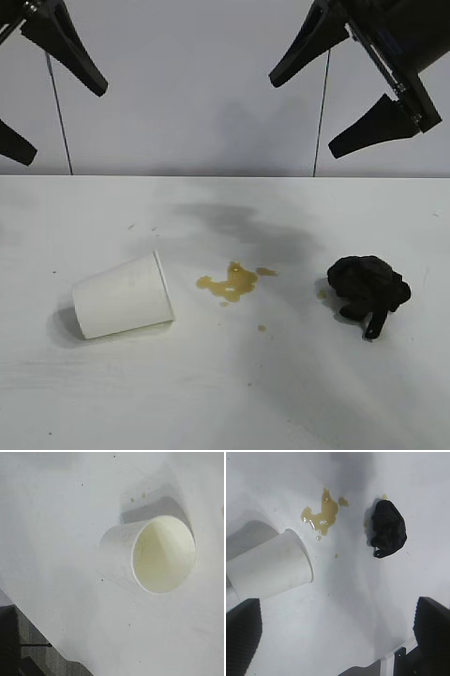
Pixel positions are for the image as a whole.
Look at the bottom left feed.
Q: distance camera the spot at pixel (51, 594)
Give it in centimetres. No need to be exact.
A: Roughly 61 centimetres.
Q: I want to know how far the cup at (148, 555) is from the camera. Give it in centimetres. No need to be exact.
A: Roughly 40 centimetres.
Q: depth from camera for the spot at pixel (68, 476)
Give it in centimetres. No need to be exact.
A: Roughly 51 centimetres.
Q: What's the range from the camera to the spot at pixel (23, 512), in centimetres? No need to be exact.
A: Roughly 65 centimetres.
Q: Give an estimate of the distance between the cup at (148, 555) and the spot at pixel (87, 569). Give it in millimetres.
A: Roughly 130 millimetres.
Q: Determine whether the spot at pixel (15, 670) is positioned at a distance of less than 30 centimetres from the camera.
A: Yes.
